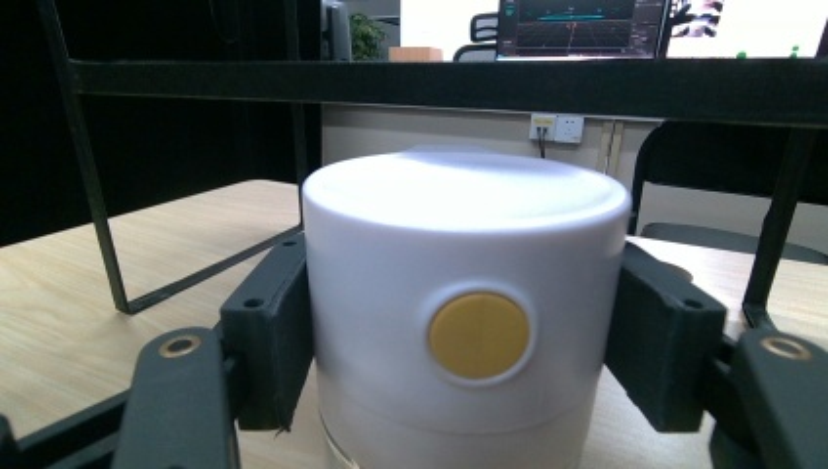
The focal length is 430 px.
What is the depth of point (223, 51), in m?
1.48
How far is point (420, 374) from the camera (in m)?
0.07
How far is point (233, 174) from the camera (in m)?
1.61
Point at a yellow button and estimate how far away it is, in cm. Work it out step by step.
Location: (479, 333)
Opposite edges: (430, 336), (528, 336)
Size in pixels = 528 − 430 = 98 px
Real size ≈ 1.5 cm
Distance = focal length × real size ÷ size in pixels = 430 × 1.5 ÷ 98 = 6.6 cm
